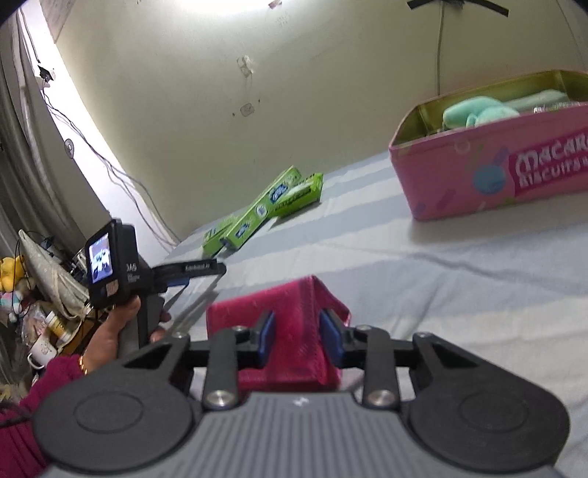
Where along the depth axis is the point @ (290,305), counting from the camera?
~14.2cm.
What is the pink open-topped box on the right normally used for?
Holding or storing things
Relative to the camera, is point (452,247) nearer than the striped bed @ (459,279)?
No.
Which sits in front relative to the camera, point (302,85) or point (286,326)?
Point (286,326).
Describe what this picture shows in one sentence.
A black two-fingered gripper is at a dark pink, soft-looking object on a grey and white striped surface, with green packages and a pink box further back and a person's hand holding a black device at the left.
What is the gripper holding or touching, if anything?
It seems to be gripping a dark pink, soft-looking object
